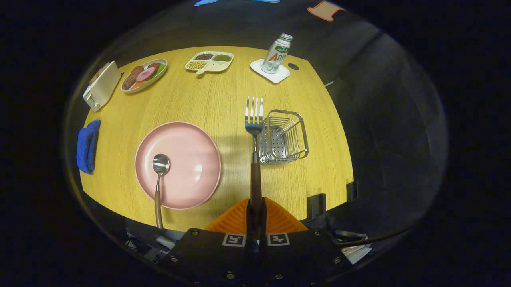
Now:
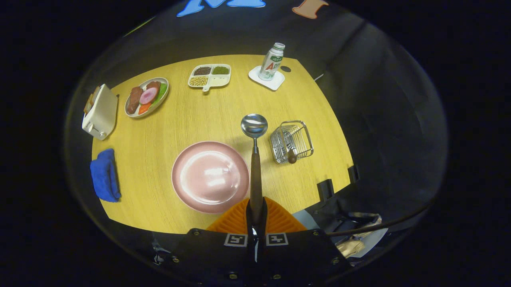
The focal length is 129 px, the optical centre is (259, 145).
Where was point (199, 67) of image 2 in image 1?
[202, 53]
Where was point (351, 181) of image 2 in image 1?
[347, 199]
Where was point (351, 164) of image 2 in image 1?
[351, 180]
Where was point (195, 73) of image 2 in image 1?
[196, 58]
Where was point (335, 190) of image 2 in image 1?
[327, 207]
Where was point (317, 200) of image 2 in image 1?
[304, 216]
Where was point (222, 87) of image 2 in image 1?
[219, 73]
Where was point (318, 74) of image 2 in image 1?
[329, 80]
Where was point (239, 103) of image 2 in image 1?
[232, 90]
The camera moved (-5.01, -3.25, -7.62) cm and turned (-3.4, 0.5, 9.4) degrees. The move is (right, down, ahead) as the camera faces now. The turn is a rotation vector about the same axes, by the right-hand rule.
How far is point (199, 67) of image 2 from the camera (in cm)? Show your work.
In image 1: (202, 53)
Lens distortion: too large to triangulate
Estimated depth ≈ 40.3 cm
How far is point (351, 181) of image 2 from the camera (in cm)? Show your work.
In image 1: (347, 199)
Lens distortion: too large to triangulate
Estimated depth ≈ 42.3 cm
